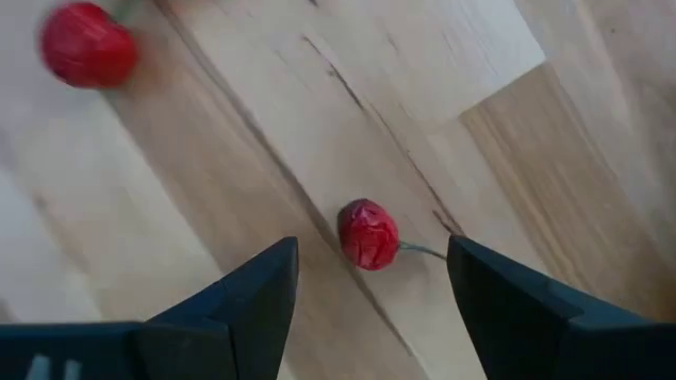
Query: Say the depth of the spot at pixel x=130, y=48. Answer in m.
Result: The camera is 0.112 meters from the spot at pixel x=130, y=48.
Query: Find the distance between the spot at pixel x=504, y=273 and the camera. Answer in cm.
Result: 7.6 centimeters.
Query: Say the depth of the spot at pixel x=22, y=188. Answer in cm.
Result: The camera is 13.3 centimeters from the spot at pixel x=22, y=188.
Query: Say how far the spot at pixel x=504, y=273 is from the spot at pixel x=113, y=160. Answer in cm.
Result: Roughly 13.4 centimeters in a straight line.
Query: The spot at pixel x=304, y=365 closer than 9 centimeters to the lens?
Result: No
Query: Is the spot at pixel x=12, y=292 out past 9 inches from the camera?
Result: No
